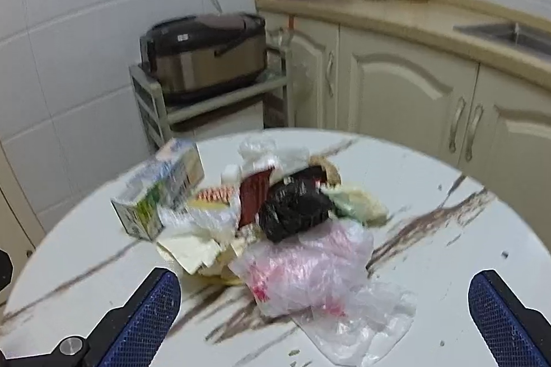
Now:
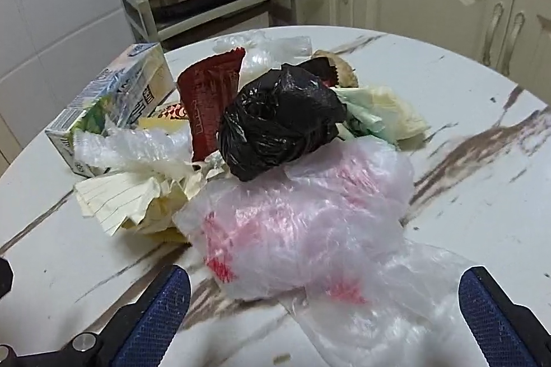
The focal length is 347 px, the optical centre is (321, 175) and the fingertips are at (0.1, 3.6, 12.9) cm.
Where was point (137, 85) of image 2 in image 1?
[180, 174]
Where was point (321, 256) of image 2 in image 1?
[319, 286]
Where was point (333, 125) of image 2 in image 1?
[326, 212]
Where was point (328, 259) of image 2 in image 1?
[323, 288]
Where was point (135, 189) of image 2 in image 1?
[202, 246]
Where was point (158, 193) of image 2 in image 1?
[221, 249]
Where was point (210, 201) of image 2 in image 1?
[254, 254]
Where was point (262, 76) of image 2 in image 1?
[288, 185]
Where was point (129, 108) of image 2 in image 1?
[175, 190]
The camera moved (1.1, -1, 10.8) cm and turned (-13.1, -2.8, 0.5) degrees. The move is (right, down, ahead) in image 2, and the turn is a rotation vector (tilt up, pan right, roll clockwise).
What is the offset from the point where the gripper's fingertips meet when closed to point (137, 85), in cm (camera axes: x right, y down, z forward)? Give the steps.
Match in image 1: (180, 174)
Lens distortion: too large to triangulate
Estimated depth: about 24.2 cm
Right of the camera: about -14.7 cm
Down from the camera: about -7.2 cm
From the fingertips = (right, down, depth) - fingertips = (-14.7, -7.2, 24.2) - (0.1, 3.6, 12.9) = (-14.8, -10.8, 11.3) cm
Between the fingers? no
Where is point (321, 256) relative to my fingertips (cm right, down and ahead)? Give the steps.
Match in image 1: (319, 286)
Lens distortion: too large to triangulate
Estimated depth: about 13.9 cm
Right of the camera = (x - centre x) * depth / focal length = (321 - 321) * 13.9 / 347 = 0.0 cm
Down from the camera = (y - centre y) * depth / focal length = (256 - 175) * 13.9 / 347 = 3.2 cm
From the fingertips = (right, down, depth) - fingertips = (0.0, 3.2, 13.9) - (0.1, 3.6, 12.9) = (-0.1, -0.4, 1.0) cm
Between the fingers? maybe
